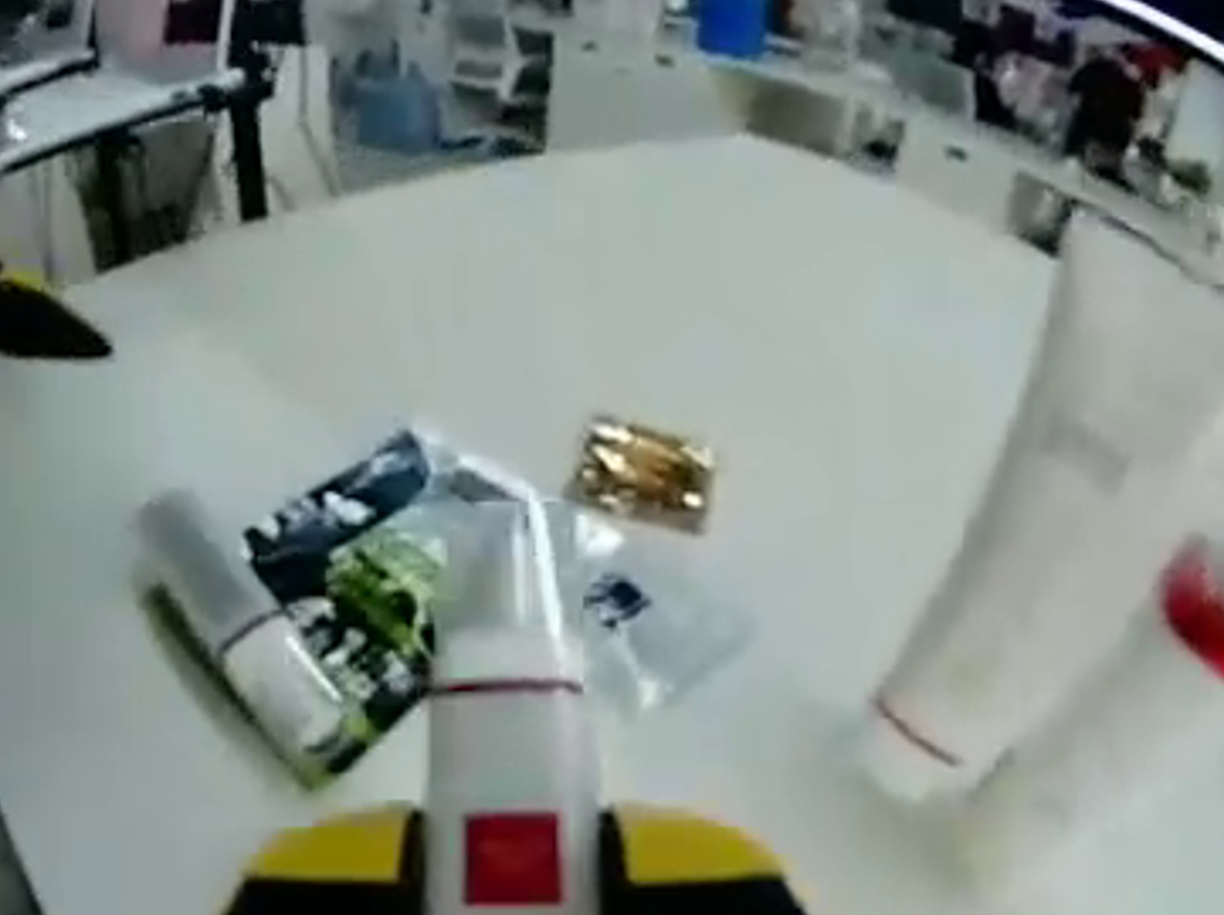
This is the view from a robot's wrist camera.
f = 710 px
To set a cup at the far right of the pair in the image, next to which object should it go, the small gold packet at pixel (652, 476) or the small white bottle at pixel (201, 567)?
the small gold packet
In a left-right flipped copy of this picture, which side would the small white bottle at pixel (201, 567) be on relative to the small gold packet at pixel (652, 476), right or left?
right
